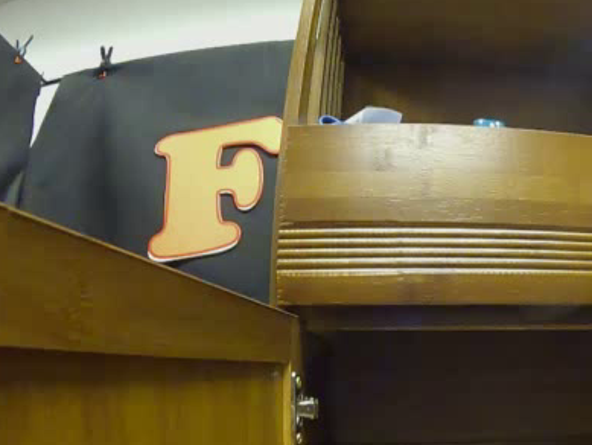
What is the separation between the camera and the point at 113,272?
0.14 metres

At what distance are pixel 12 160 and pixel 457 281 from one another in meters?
1.01

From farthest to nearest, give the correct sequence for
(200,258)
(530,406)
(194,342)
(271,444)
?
1. (200,258)
2. (530,406)
3. (271,444)
4. (194,342)

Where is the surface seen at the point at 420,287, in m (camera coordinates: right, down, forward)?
(0.083, 0.048, 0.313)

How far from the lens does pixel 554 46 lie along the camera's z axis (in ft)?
2.38

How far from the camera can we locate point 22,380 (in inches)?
3.90

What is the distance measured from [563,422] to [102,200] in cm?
97.2

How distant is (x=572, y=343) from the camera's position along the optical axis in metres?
0.59

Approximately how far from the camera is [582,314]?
29.6cm

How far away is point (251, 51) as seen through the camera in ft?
3.69

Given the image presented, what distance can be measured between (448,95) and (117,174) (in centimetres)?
67.9

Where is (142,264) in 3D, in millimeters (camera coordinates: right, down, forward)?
(-50, 13, 152)

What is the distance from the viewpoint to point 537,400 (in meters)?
0.57

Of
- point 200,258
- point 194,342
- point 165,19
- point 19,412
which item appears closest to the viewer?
point 19,412

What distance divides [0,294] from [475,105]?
80.2 centimetres

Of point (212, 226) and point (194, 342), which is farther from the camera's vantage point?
point (212, 226)

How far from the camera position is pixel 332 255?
1.087 ft

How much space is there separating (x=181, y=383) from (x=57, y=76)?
4.280 feet

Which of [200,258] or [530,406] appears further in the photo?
[200,258]

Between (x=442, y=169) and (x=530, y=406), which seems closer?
(x=442, y=169)

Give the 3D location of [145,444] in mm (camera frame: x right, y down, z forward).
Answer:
(-55, 81, 145)

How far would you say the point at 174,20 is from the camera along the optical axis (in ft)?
4.68

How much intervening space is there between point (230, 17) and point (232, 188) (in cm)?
80.1
